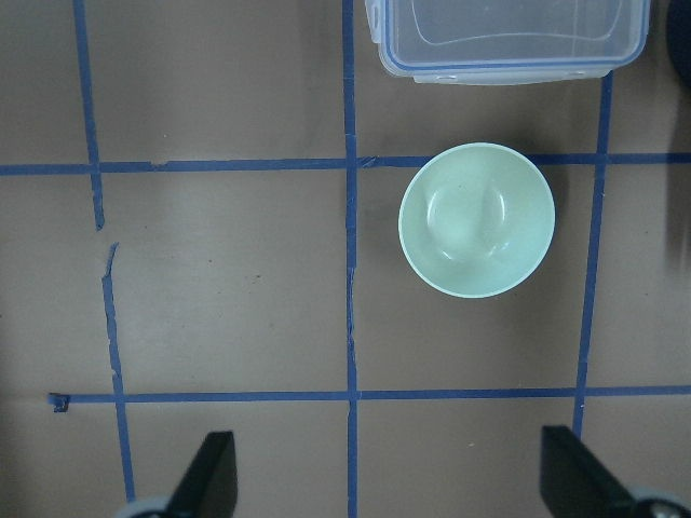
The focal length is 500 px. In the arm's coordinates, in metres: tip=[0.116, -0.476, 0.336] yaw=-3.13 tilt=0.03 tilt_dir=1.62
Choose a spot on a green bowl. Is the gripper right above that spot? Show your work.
Green bowl: at (476, 216)
Where the gripper would land: (362, 272)
Error right in the picture ≈ 0.110 m
Error up in the picture ≈ 0.053 m
Picture right, in the arm's axes = (cos(yaw), sin(yaw)) = (cos(-3.13), sin(-3.13)) = (-1.000, -0.012)
Picture up, in the arm's axes = (-sin(yaw), cos(yaw)) = (0.012, -1.000)
Move = error right × picture right + error up × picture up = 0.110 × (-1.000, -0.012) + 0.053 × (0.012, -1.000) = (-0.109, -0.054) m
New position = tip + move = (0.116, -0.476) + (-0.109, -0.054) = (0.007, -0.530) m
Distance to move = √((-0.109)² + (-0.054)²) = 0.122 m
Lined up (within 0.02 m)? 0.122 ≥ 0.02, so no
